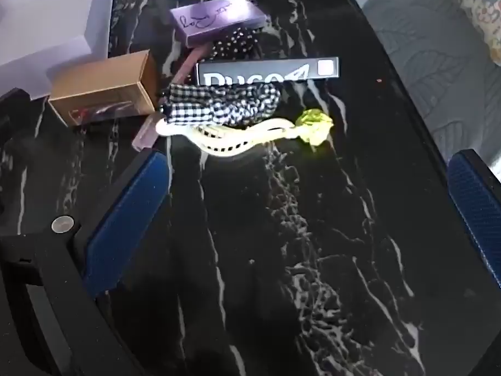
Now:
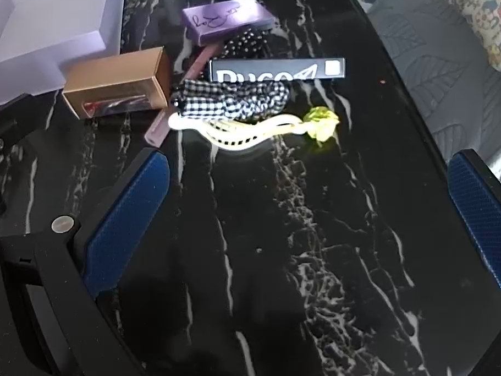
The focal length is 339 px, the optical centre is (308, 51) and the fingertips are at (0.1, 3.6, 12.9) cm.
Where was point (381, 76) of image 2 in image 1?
[378, 75]
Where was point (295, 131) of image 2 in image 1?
[287, 135]
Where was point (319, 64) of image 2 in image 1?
[311, 64]
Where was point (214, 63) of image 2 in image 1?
[201, 66]
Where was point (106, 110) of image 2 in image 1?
[94, 117]
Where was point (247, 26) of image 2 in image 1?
[236, 25]
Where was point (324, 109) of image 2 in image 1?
[317, 111]
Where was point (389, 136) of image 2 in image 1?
[387, 138]
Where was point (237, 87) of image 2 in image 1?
[226, 91]
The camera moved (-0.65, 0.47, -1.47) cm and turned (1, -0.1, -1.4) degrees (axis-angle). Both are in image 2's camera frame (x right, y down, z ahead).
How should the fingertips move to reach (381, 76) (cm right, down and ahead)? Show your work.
Match in image 1: (378, 75)
Lens distortion: small
Corrected for the turn = (378, 75) rotated by (-1, 0.1, 1.4) degrees = (378, 83)
Shift in y = 83 − 76 = 7 px, too small to triangulate
Estimated depth ≈ 33.2 cm
Right of the camera ≈ 7.3 cm
Down from the camera ≈ 2.6 cm
Offset = (right, down, depth) − fingertips = (7.3, 2.6, 33.2) − (0.1, 3.6, 12.9) = (7.2, -1.0, 20.3) cm
Between the fingers? no
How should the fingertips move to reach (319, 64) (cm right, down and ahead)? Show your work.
Match in image 1: (311, 64)
Lens distortion: small
Corrected for the turn = (311, 64) rotated by (-1, 0.1, 1.4) degrees = (311, 70)
Shift in x = 311 − 319 = -8 px, too small to triangulate
Estimated depth ≈ 30.0 cm
Right of the camera = (x − centre x) × depth ÷ focal length = (319 − 308) × 30.0 ÷ 339 = 1.0 cm
Down from the camera = (y − centre y) × depth ÷ focal length = (64 − 51) × 30.0 ÷ 339 = 1.2 cm
Offset = (right, down, depth) − fingertips = (1.0, 1.2, 30.0) − (0.1, 3.6, 12.9) = (0.9, -2.4, 17.1) cm
Between the fingers? no
